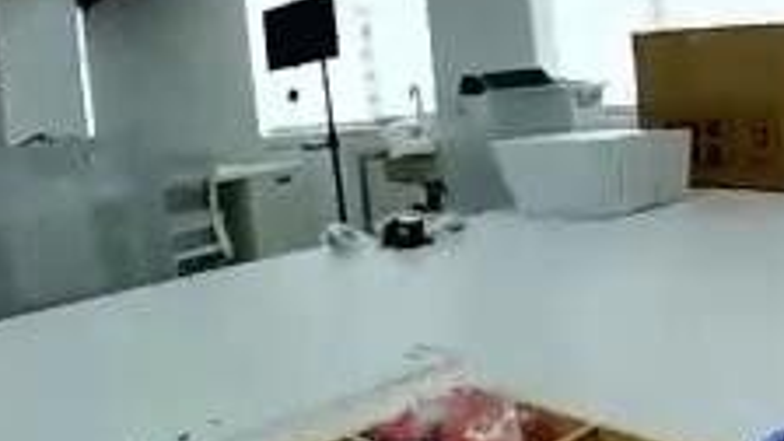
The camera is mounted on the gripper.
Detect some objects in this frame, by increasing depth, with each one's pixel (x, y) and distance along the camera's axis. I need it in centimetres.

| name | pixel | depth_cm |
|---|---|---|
| white box | [575, 173] | 134.1 |
| white box | [540, 110] | 245.7 |
| office chair | [197, 232] | 341.7 |

